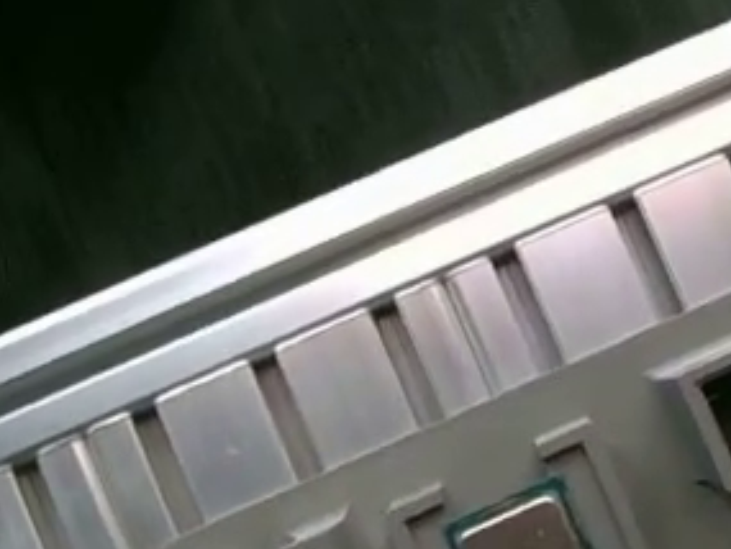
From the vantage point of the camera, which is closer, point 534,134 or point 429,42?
point 534,134

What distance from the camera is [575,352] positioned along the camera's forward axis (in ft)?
0.989

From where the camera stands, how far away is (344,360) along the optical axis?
0.314m

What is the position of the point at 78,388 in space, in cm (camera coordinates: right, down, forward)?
(-8.6, 3.5, 32.7)

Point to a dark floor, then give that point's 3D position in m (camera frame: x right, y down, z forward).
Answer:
(111, 16), at (-0.286, -0.296, 1.255)

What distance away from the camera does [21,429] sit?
12.90 inches

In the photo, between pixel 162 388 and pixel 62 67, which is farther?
pixel 62 67

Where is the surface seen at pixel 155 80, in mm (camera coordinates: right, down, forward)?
(-235, -220, 1235)

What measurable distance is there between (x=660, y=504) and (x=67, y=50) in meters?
1.109

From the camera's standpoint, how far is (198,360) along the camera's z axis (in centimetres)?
32.1

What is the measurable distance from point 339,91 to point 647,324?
926 millimetres

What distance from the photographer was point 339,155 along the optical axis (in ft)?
3.864

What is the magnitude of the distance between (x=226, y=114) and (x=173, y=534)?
939 mm

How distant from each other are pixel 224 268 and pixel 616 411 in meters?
0.127

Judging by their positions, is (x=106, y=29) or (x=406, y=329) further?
(x=106, y=29)

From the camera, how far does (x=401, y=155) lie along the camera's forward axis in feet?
3.817

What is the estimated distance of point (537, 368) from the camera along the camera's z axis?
0.999ft

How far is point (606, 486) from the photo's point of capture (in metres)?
0.278
